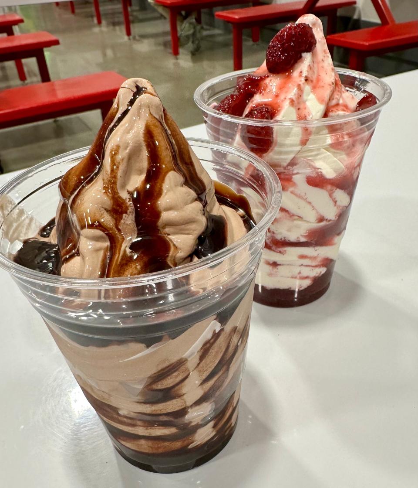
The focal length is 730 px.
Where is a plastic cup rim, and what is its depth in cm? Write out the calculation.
Position in the image: (292, 123)
Opposite edges: (196, 103), (389, 100)
Span in pixels = √((389 - 196)² + (103 - 100)²) = 193 px
True span ≈ 9.3 cm
Distance from the camera = focal length × true span / span in pixels = 730 × 9.3 / 193 = 35.2 cm
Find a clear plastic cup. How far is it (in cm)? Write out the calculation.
Position in the image: (303, 181)
Opposite edges: (305, 302), (336, 68)
Span in pixels = √((336 - 305)² + (302 - 68)²) = 236 px
True span ≈ 11.8 cm
Distance from the camera = focal length × true span / span in pixels = 730 × 11.8 / 236 = 36.5 cm
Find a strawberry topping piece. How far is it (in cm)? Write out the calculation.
Position in the image: (289, 46)
Opposite edges: (267, 68), (310, 26)
Span in pixels = √((310 - 267)² + (68 - 26)²) = 60 px
True span ≈ 3.1 cm
Distance from the camera = focal length × true span / span in pixels = 730 × 3.1 / 60 = 37.7 cm
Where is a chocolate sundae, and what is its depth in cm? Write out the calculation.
Position in the image: (143, 312)
Opposite edges: (123, 84), (175, 471)
Span in pixels = √((175 - 123)² + (471 - 84)²) = 390 px
True span ≈ 15.2 cm
Distance from the camera = focal length × true span / span in pixels = 730 × 15.2 / 390 = 28.5 cm
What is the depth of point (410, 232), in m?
0.439
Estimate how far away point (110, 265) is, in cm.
27.9
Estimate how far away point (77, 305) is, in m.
0.266
